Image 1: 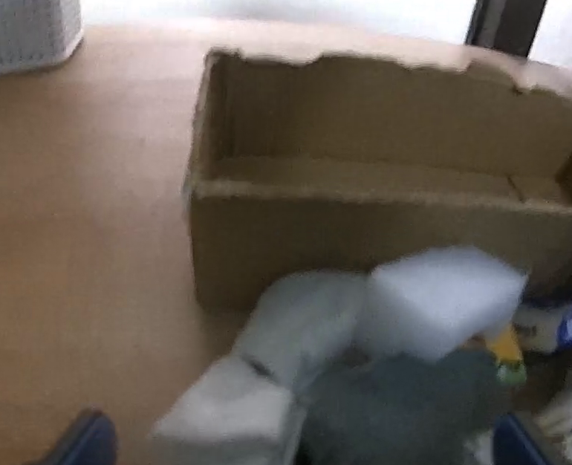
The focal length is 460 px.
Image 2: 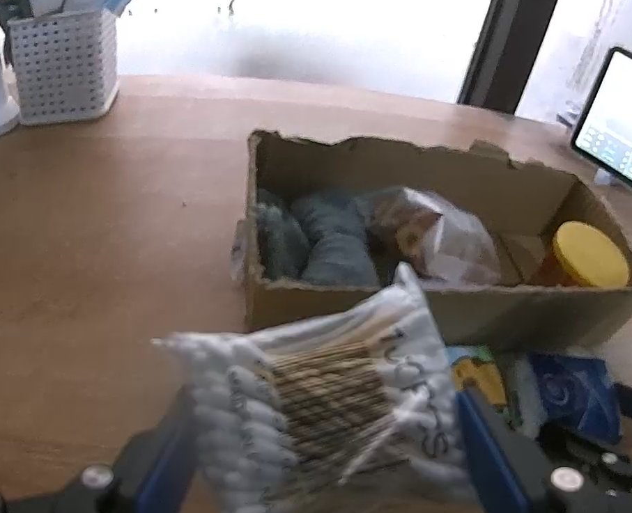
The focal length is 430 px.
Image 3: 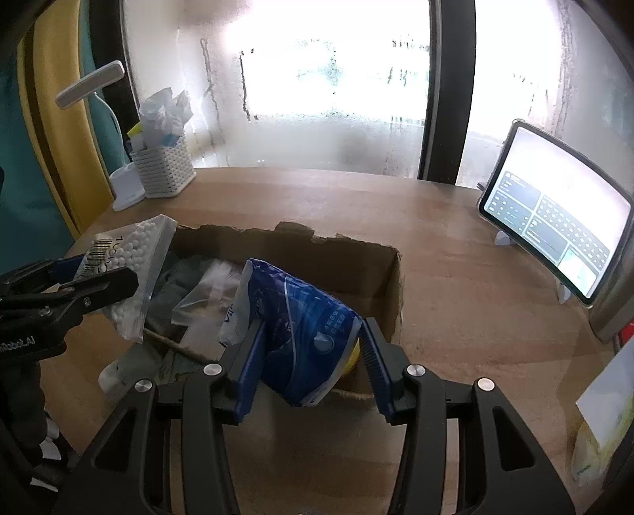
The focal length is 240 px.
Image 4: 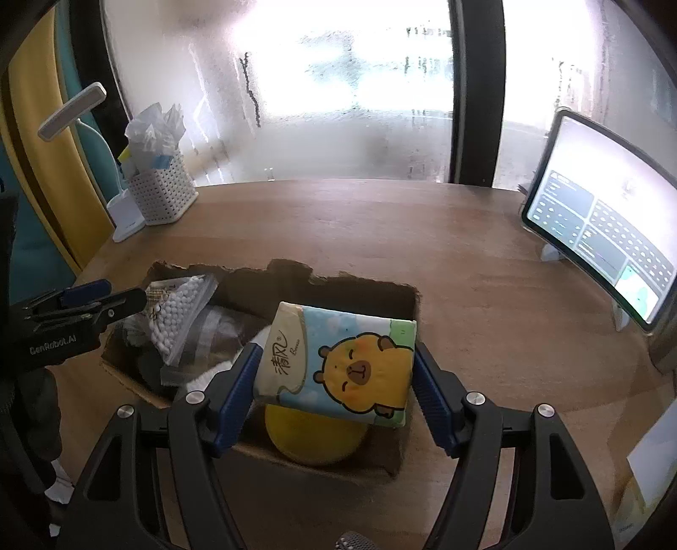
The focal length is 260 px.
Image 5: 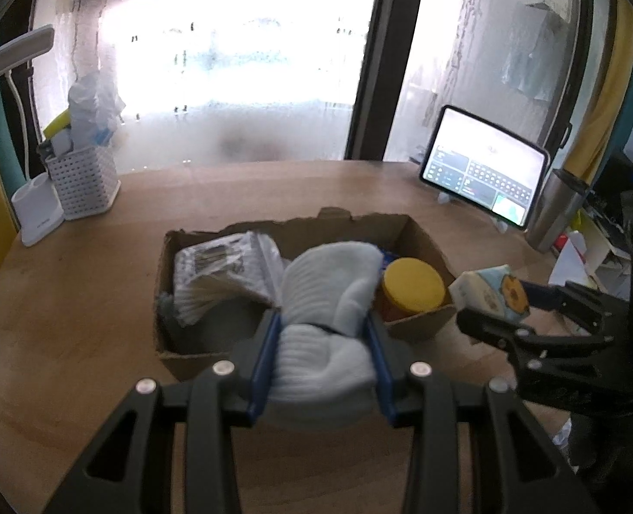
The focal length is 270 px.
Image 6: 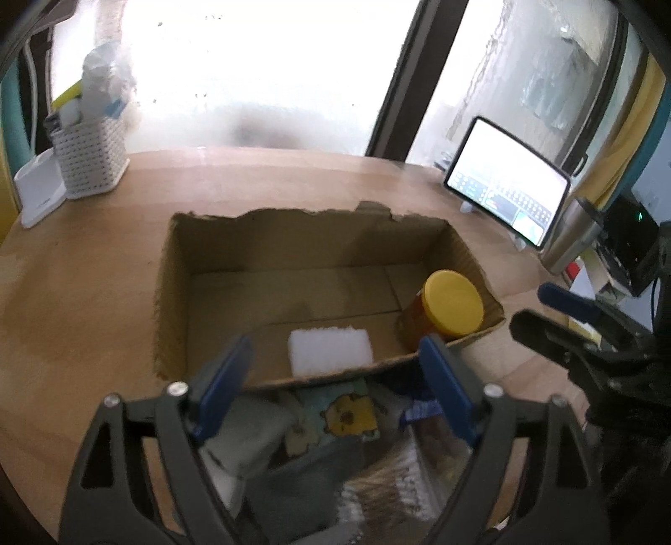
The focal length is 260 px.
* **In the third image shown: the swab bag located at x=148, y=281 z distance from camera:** 0.13m
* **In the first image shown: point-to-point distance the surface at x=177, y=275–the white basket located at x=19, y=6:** 0.31m
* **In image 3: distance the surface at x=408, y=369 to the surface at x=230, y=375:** 0.06m
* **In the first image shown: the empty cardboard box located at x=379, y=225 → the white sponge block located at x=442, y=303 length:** 0.04m
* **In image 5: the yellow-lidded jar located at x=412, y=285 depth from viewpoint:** 0.22m
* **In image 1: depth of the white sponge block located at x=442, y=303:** 0.13m
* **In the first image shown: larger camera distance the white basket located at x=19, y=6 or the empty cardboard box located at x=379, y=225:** The white basket
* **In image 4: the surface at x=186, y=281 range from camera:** 0.19m
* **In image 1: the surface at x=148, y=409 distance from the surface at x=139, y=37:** 0.39m
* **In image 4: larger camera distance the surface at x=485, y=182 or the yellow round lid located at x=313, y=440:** The surface at x=485, y=182
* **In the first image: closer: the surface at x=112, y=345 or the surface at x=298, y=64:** The surface at x=112, y=345
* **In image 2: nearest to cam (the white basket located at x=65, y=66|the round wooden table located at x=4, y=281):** The round wooden table
